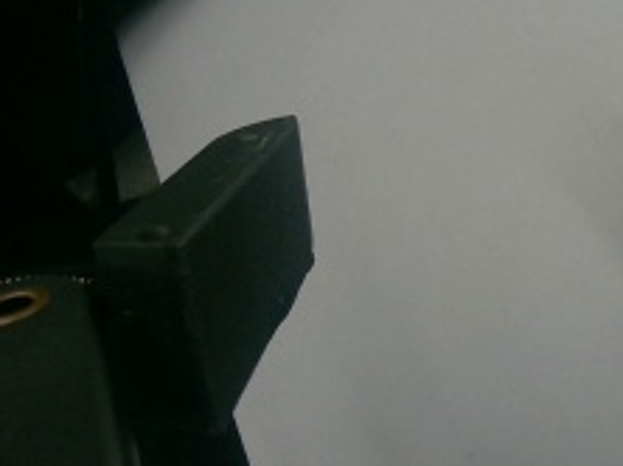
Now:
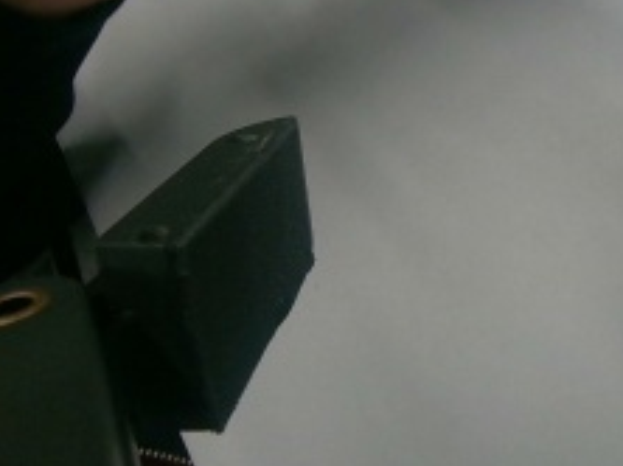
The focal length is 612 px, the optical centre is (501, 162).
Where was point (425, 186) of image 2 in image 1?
[456, 72]
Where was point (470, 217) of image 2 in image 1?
[498, 103]
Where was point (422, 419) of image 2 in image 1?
[426, 291]
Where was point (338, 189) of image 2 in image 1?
[370, 72]
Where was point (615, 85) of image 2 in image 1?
out of view
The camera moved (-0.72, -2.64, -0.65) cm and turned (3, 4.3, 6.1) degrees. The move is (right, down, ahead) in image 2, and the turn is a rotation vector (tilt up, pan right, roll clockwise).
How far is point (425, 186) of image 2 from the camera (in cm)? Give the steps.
Same point in image 1: (456, 72)
Lens distortion: small
Without the rotation = (456, 72) rotated by (-3, -4.3, -6.1) degrees = (402, 112)
Disparity in y = 112 - 186 = -74 px
Pixels from centre = 112 - 162 = -50 px
Depth = (focal length * move down - pixels from centre * move ahead) / disparity = (612 * (-2.64) - (-50) * (-0.65)) / (-74) = (-1615.68 - 32.5) / (-74) = -1648.18 / (-74) = 22.3 cm
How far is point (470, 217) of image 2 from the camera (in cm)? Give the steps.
Same point in image 1: (498, 103)
Lens distortion: small
Without the rotation = (498, 103) rotated by (-3, -4.3, -6.1) degrees = (448, 138)
Disparity in y = 138 - 217 = -79 px
Pixels from centre = 138 - 162 = -24 px
Depth = (focal length * move down - pixels from centre * move ahead) / disparity = (612 * (-2.64) - (-24) * (-0.65)) / (-79) = (-1615.68 - 15.6) / (-79) = -1631.28 / (-79) = 20.6 cm
